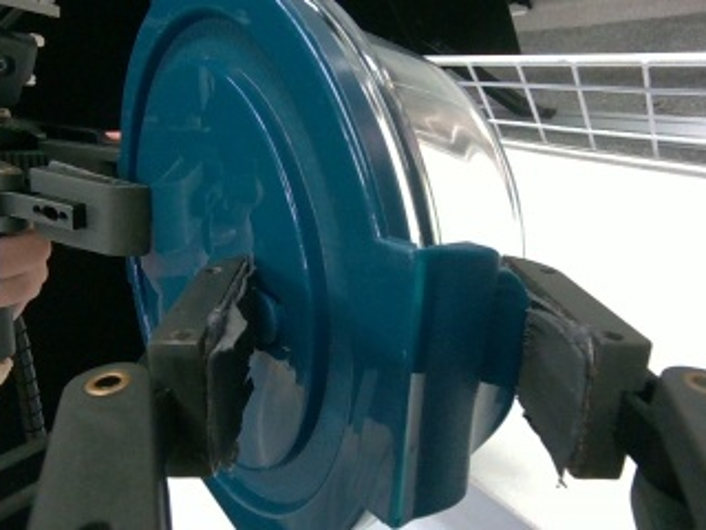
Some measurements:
Q1. I want to know how far the point at (x=182, y=358) is from the camera.
a: 6.3 centimeters
b: 3.4 centimeters
c: 1.9 centimeters
A1. a

Q2. I'd like to know which is nearer the camera: the point at (x=208, y=197) or the point at (x=387, y=124).
a: the point at (x=208, y=197)
b: the point at (x=387, y=124)
A2. b

Q3. Work out how far the point at (x=345, y=330) is from the camera's viewpoint.
a: 14.0 centimeters
b: 7.9 centimeters
c: 4.5 centimeters
A3. b

Q4. the depth at the point at (x=508, y=312)?
a: 4.0 centimeters
b: 8.2 centimeters
A4. b

Q5. Distance from the point at (x=345, y=330) to the point at (x=451, y=327) (centimetres)?
A5. 1.9 centimeters

Q6. what depth is the point at (x=451, y=327) at
a: 14.0 centimeters
b: 6.8 centimeters
A6. b

Q7. I want to know how far the point at (x=530, y=367) is from the point at (x=182, y=358).
a: 7.8 centimeters
b: 5.5 centimeters
c: 11.1 centimeters
A7. b

Q8. What is the depth value of the point at (x=530, y=367)?
a: 8.0 centimeters
b: 17.1 centimeters
c: 36.3 centimeters
d: 77.2 centimeters
A8. a

